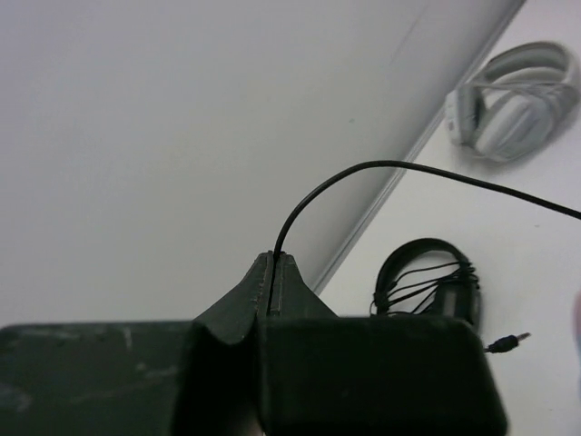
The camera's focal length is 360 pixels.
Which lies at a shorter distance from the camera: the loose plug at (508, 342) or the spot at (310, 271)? loose plug at (508, 342)
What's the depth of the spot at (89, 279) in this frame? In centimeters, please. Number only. 58.9
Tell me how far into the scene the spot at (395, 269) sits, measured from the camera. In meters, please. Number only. 0.618
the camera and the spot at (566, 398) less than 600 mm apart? Yes
